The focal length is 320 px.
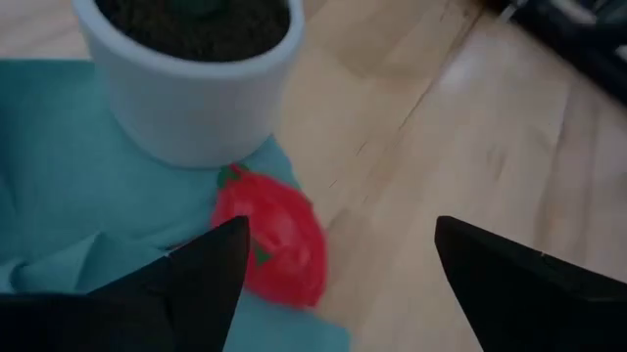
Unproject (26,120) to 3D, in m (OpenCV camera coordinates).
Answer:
(-0.143, -0.029, 0.155)

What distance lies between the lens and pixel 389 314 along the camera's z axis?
0.602ft

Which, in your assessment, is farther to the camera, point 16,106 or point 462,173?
point 462,173

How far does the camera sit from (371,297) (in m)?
0.184

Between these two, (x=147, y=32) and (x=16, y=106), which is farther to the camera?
(x=16, y=106)

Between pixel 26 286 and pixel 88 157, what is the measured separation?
0.216 ft

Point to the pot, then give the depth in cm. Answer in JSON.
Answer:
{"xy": [187, 82], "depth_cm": 11.9}

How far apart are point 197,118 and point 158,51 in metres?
0.031

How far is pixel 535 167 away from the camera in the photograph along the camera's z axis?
0.938 feet

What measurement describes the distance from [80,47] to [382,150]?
203mm

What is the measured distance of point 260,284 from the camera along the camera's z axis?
135 mm

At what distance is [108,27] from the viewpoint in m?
0.111

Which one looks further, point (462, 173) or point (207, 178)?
point (462, 173)

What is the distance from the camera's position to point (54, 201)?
0.147 m

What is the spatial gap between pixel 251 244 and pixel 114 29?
0.308 ft

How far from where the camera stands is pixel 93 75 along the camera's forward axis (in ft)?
0.578

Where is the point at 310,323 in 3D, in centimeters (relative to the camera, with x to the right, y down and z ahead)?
(-0.3, 7.5, 16.5)

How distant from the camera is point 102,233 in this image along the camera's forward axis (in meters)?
0.138
